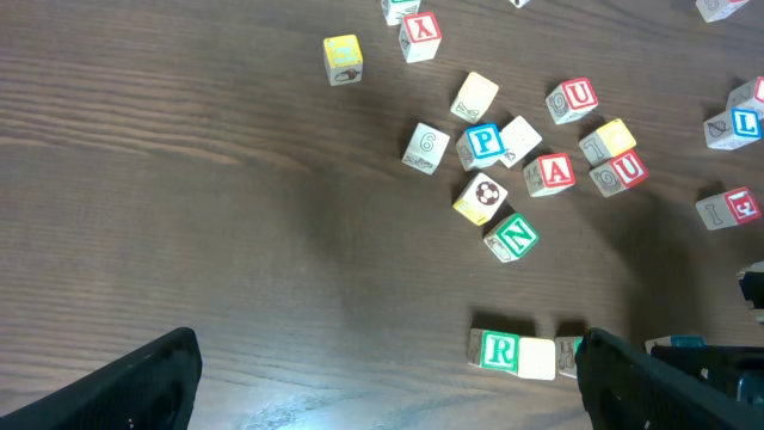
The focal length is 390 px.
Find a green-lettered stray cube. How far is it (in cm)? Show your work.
Location: (510, 239)
Endpoints: (495, 253), (529, 223)
Apparent size = √((529 - 495)² + (253 - 223)²) = 45 px
True size ≈ 3.8 cm
Depth = focal length · true size / apparent size = 390 · 3.8 / 45 = 32.9 cm
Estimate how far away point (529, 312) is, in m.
0.340
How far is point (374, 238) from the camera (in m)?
0.338
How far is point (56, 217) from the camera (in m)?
0.310
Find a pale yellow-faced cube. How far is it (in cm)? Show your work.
Location: (343, 57)
Endpoints: (339, 36), (347, 83)
Apparent size = √((347 - 339)² + (83 - 36)²) = 48 px
True size ≈ 4.1 cm
Depth = focal length · true size / apparent size = 390 · 4.1 / 48 = 33.3 cm
